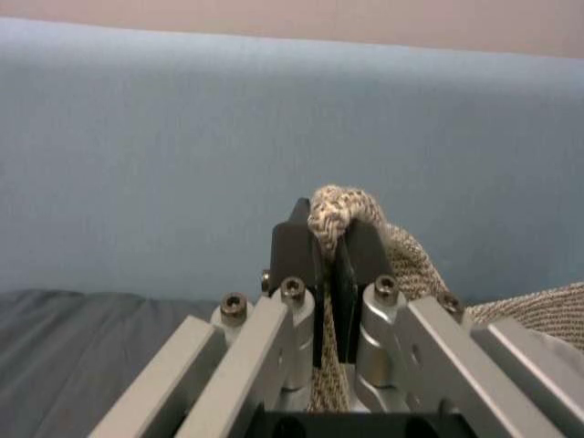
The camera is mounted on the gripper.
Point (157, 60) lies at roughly 47.5 cm from the camera.
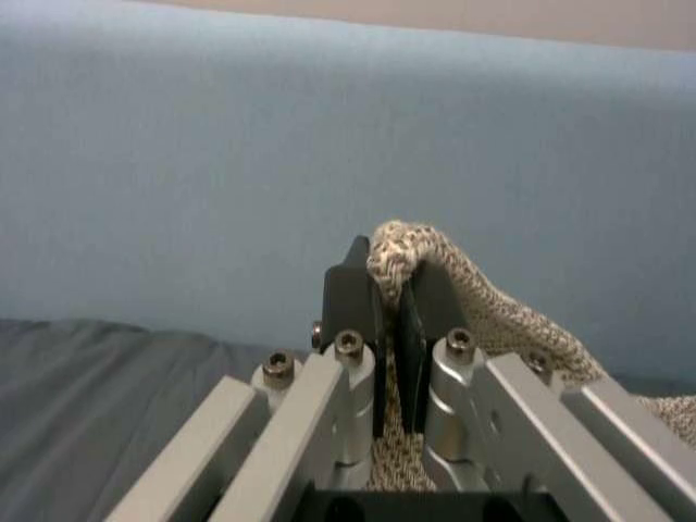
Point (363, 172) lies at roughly 50.1 cm from the camera.
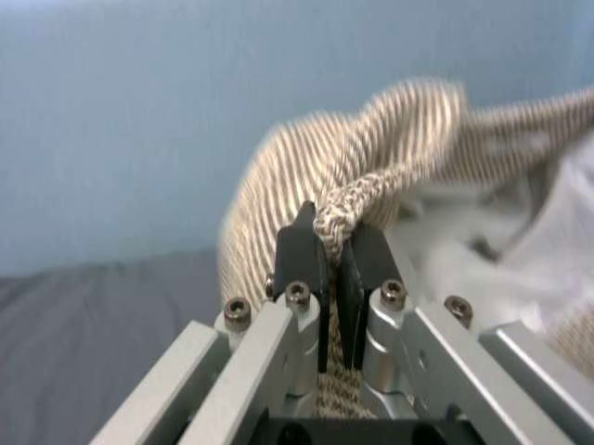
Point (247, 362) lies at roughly 6.9 cm from the camera.
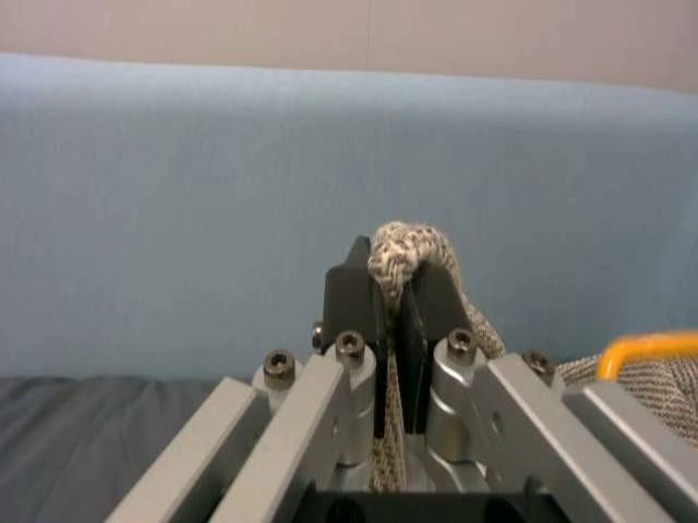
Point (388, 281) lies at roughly 11.7 cm from the camera.
